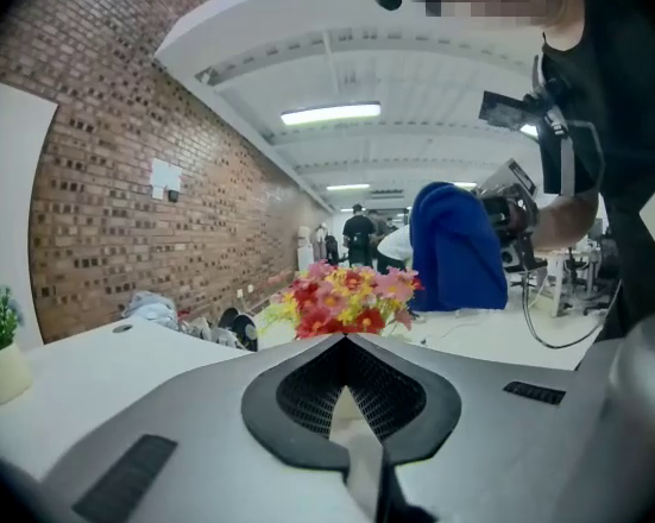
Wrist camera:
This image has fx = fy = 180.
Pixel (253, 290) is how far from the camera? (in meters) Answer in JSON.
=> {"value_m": 2.57}
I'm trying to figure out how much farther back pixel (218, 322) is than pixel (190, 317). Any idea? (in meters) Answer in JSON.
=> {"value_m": 0.34}
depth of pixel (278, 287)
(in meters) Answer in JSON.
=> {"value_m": 3.38}
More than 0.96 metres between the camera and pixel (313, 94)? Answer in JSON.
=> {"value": true}
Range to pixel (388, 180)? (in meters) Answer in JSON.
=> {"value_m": 4.76}
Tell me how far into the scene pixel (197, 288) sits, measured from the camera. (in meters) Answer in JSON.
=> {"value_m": 1.56}
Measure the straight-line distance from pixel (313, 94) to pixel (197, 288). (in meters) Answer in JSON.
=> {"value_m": 2.67}
